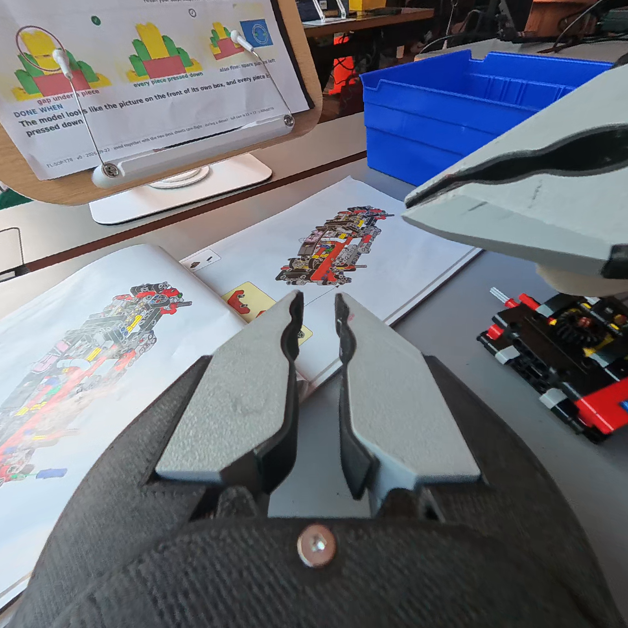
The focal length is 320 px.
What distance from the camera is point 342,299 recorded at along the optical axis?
12.5 centimetres

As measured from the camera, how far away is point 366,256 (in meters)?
0.30

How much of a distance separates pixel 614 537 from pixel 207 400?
0.19 meters

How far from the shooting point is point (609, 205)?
0.260ft

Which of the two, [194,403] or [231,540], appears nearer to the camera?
[231,540]

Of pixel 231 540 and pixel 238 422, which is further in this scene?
pixel 238 422

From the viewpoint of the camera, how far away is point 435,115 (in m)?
0.33

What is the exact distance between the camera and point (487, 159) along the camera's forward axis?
102 mm

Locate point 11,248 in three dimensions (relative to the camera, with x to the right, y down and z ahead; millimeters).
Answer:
(-318, -67, 344)

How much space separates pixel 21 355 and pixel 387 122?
0.41 metres

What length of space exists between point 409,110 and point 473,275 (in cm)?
20.2

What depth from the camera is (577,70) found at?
373 millimetres

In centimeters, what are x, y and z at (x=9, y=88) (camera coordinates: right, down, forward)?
(-23.2, -17.1, 25.4)

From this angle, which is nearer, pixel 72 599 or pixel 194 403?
pixel 72 599

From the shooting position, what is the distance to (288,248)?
1.013 ft

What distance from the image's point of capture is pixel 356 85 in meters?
2.29

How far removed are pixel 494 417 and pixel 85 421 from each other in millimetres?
199

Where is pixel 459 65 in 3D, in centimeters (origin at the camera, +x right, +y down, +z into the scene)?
(20.5, -34.5, 45.3)

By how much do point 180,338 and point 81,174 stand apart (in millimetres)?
191

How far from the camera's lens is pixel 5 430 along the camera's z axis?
0.18 metres

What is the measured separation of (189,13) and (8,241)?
0.30 metres
